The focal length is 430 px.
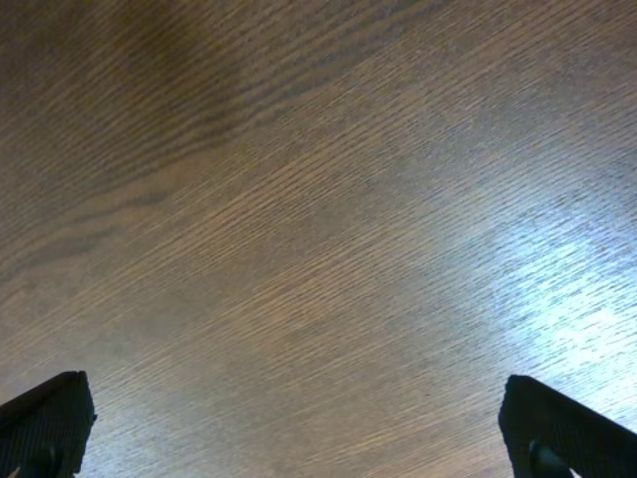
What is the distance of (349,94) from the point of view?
0.198m

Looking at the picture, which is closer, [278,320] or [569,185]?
[569,185]

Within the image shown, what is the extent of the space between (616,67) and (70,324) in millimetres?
305

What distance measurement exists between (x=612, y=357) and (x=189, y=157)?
0.244 m

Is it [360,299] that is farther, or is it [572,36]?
[360,299]

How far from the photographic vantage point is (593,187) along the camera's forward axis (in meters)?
0.208

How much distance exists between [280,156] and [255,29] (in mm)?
57

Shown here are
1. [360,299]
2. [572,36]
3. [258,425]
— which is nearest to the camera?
[572,36]

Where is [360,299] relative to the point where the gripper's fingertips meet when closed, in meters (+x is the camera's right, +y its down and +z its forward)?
(0.028, -0.002, 0.136)

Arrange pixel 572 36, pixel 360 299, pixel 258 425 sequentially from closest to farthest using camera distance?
pixel 572 36 < pixel 360 299 < pixel 258 425

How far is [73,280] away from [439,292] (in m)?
0.202

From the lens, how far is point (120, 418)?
0.264m

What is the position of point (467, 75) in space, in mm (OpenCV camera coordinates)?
(66, -73, 194)

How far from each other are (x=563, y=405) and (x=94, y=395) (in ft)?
0.871

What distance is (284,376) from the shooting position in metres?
0.248

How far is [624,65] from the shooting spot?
7.54 inches

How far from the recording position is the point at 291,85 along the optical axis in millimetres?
198

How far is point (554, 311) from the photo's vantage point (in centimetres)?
22.9

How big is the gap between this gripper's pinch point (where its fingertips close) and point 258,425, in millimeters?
186

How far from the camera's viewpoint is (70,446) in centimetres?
8.5

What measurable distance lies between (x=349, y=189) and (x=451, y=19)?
86 millimetres

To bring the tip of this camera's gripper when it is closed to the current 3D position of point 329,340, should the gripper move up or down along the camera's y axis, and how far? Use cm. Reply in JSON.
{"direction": "down", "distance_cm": 2.2}

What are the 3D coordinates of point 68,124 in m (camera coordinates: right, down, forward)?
(-0.125, -0.058, 0.207)

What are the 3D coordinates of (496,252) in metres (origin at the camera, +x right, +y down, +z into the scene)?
(0.089, 0.007, 0.220)

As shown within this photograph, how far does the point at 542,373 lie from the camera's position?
24.1 cm

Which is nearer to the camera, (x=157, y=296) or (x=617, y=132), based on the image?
(x=617, y=132)

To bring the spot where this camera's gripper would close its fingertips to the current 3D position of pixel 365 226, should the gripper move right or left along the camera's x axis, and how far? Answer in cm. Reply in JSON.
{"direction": "right", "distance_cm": 2.9}
